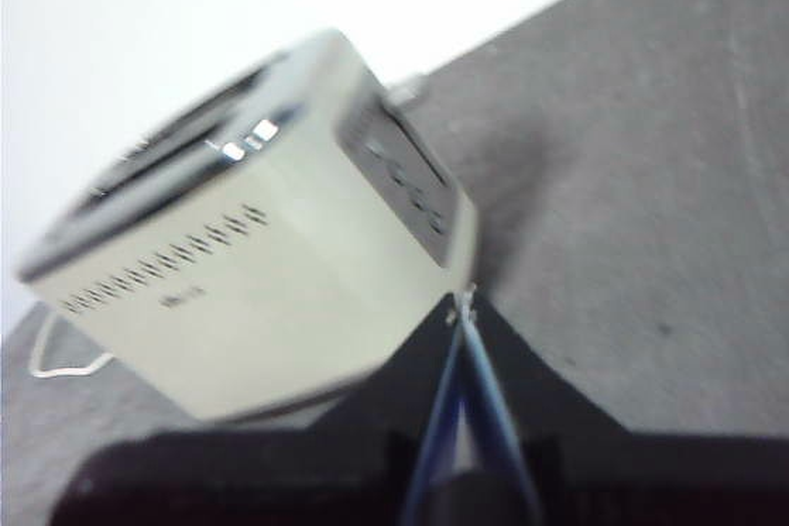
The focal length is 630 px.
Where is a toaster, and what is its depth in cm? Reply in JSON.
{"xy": [268, 272], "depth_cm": 34.7}
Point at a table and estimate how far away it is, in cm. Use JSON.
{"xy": [706, 174], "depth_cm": 38.5}
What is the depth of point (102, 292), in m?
0.369
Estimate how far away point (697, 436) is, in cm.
5.8
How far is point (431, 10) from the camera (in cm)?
78.3
